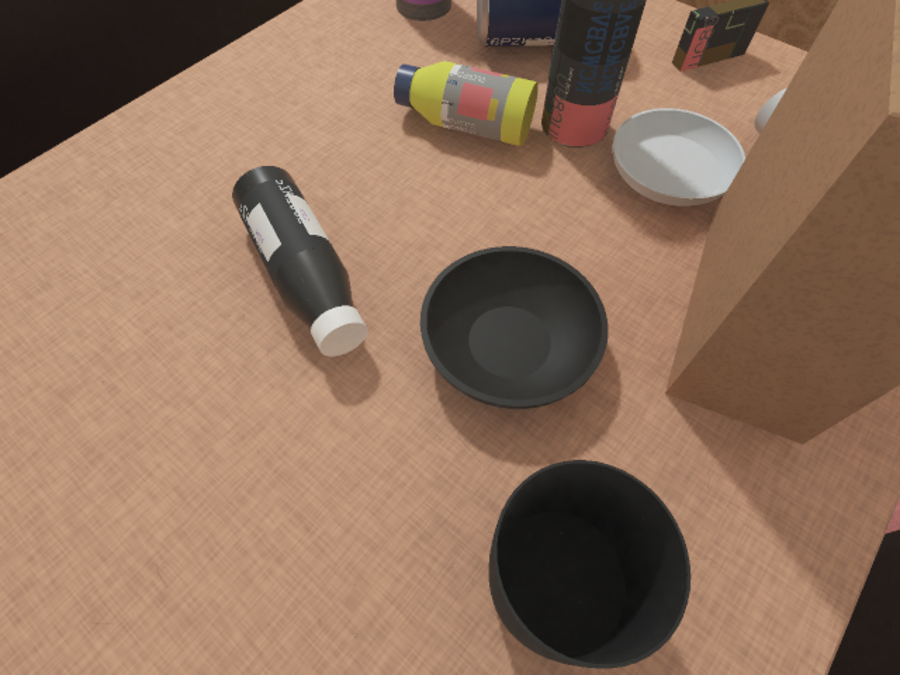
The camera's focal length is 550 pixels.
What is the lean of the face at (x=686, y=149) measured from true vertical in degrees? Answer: 90
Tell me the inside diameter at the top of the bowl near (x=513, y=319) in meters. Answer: 0.102
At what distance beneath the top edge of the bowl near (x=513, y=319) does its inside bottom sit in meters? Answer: 0.025
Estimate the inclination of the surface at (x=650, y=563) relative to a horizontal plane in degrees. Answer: 88
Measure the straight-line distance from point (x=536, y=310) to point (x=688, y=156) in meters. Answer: 0.189
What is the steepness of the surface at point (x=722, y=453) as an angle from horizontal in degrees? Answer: 0
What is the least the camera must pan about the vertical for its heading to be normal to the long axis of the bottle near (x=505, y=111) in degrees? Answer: 20
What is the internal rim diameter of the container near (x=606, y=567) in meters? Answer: 0.072
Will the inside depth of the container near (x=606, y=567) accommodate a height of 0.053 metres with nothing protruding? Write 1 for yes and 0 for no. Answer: 1
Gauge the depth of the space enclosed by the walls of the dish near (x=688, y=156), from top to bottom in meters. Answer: 0.016
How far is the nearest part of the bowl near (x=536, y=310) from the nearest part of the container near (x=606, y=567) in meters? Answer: 0.047
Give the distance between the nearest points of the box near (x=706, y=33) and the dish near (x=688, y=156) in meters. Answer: 0.077
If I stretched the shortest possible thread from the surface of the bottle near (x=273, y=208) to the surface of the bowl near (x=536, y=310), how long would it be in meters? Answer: 0.032
